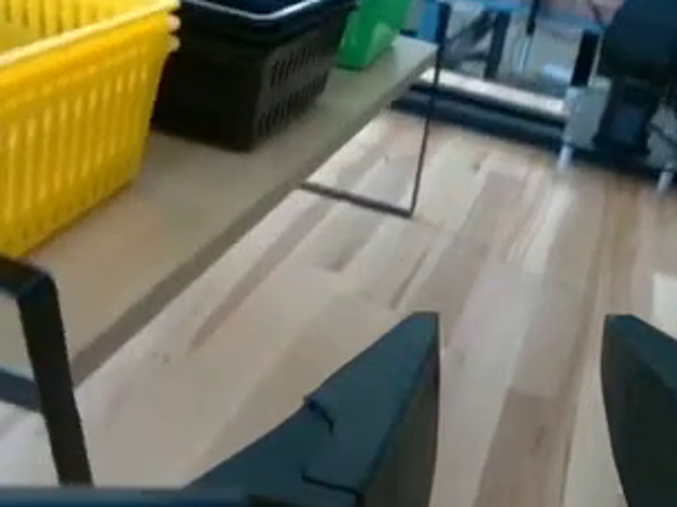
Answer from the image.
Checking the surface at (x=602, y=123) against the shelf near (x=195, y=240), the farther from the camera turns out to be the surface at (x=602, y=123).
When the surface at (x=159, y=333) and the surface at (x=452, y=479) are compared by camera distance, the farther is the surface at (x=159, y=333).
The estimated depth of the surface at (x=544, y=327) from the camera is 490 millimeters.
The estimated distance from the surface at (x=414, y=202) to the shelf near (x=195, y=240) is 373 millimeters.
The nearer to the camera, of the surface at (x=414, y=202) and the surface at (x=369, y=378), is the surface at (x=369, y=378).
